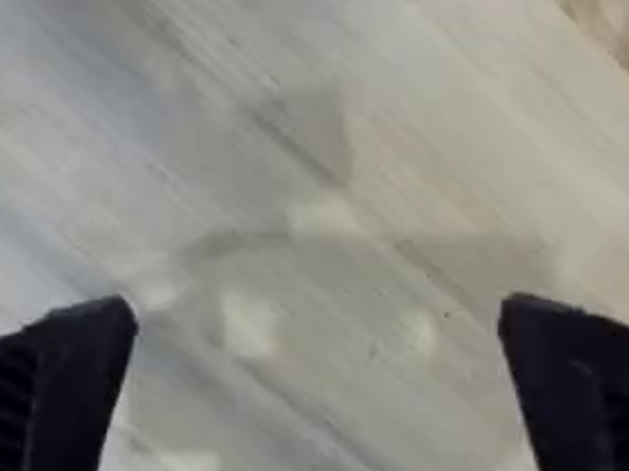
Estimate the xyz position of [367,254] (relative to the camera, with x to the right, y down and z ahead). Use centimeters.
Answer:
(2.5, 0.9, 38.0)

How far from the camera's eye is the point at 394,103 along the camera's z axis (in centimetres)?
37.9

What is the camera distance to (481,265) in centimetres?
38.6

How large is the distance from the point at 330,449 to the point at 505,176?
15.4 centimetres

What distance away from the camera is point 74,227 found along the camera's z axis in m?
0.364

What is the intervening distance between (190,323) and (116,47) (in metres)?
0.128

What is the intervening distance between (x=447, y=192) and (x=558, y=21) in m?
0.096

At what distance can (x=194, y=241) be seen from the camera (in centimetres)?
37.1

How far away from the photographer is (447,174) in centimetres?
38.3

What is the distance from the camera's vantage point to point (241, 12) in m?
0.369

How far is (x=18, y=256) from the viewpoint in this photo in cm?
36.2

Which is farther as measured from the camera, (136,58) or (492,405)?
(492,405)

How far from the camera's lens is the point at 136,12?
1.193 feet

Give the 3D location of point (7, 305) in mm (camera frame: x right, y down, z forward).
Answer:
(-137, 31, 362)

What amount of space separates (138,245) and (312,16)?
0.428 feet

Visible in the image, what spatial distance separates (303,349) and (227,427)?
0.050 meters

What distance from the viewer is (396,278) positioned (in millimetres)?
382

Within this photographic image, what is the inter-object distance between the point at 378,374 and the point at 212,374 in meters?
0.078

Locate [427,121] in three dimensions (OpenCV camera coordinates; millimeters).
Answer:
(53, -53, 381)
